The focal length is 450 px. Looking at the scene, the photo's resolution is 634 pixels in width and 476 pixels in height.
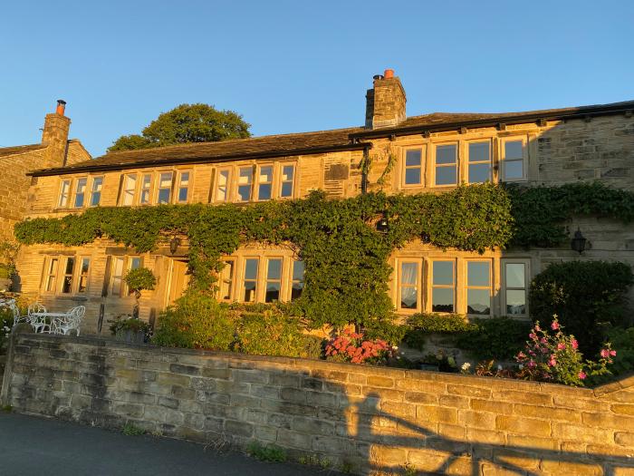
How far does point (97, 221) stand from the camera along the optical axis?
16.2 metres

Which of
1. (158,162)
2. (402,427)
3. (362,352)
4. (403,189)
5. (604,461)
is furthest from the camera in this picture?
(158,162)

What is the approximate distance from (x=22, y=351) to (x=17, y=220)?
16.0 metres

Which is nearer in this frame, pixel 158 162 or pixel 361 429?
pixel 361 429

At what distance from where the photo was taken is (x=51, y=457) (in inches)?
239

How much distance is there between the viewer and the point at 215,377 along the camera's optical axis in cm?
691

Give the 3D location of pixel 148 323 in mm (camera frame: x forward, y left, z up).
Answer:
(14688, 5495, -2784)

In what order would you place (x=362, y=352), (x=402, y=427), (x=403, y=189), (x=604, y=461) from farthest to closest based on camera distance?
(x=403, y=189) → (x=362, y=352) → (x=402, y=427) → (x=604, y=461)

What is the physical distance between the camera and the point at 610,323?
911 centimetres

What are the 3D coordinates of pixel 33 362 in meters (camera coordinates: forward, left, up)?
(8.52, 5.37, -2.35)

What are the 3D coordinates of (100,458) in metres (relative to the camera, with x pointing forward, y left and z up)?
(6.07, 2.92, -2.98)

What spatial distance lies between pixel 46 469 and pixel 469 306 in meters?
9.46

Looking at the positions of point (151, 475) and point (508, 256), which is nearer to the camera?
point (151, 475)

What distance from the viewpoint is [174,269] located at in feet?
51.2

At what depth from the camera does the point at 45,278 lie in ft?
55.4

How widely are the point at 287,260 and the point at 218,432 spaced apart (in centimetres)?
732

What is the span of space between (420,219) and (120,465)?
8912 millimetres

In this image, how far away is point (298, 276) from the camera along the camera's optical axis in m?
13.5

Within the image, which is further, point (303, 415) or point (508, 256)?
point (508, 256)

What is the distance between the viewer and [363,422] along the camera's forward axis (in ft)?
19.4

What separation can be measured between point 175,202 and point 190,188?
0.75 m

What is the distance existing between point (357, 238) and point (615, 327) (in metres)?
6.34

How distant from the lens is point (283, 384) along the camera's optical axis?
6.46 meters
